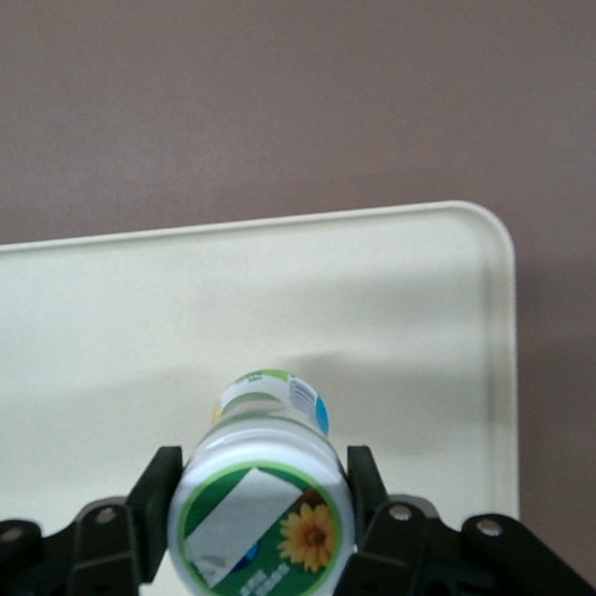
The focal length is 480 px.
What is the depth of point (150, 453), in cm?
29.6
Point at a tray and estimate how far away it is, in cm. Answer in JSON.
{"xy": [80, 335], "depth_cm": 28.5}
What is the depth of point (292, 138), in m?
0.27
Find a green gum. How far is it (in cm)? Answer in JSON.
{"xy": [261, 496], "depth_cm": 13.1}
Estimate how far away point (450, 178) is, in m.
0.27
